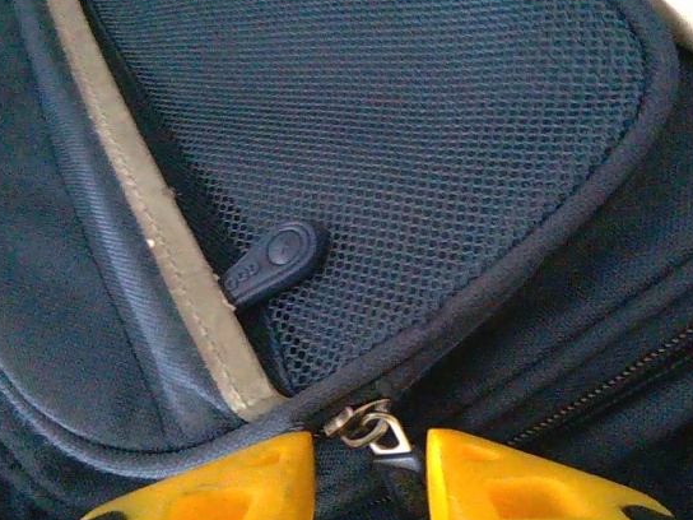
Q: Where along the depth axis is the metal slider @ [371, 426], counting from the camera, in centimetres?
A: About 9.7 centimetres.
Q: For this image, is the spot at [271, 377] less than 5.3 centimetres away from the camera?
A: nope
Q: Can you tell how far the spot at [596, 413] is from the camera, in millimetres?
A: Roughly 104 millimetres from the viewpoint.
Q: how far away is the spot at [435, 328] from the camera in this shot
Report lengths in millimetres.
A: Its depth is about 91 millimetres.
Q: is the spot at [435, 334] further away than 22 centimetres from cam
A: nope
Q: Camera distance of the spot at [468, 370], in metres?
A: Approximately 0.103 metres.
